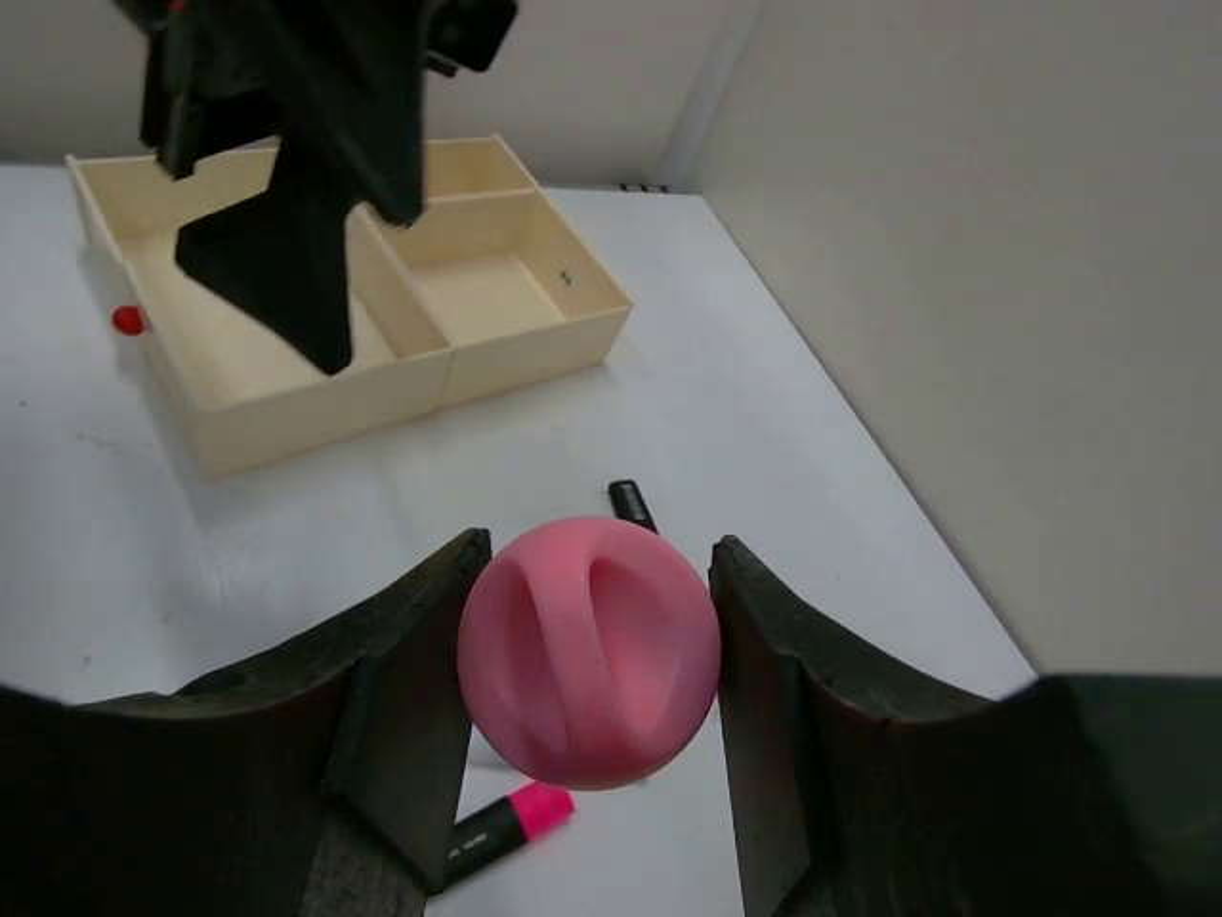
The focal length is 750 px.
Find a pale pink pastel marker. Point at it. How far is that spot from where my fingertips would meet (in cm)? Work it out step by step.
Where the fingertips would meet: pixel (598, 549), depth ≈ 14.9 cm
Pale pink pastel marker: pixel (587, 631), depth ≈ 10.6 cm
Ahead = object depth − fingertip depth = 10.6 − 14.9 = -4.3 cm
Right of the fingertips ≈ 0.0 cm
Down from the fingertips ≈ 0.6 cm
Distance = √(ahead² + right² + down²) = √((-4.3)² + 0.0² + 0.6²) = 4.3 cm
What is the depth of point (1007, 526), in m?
0.649
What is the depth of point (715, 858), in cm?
44.5
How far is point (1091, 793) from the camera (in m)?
0.032
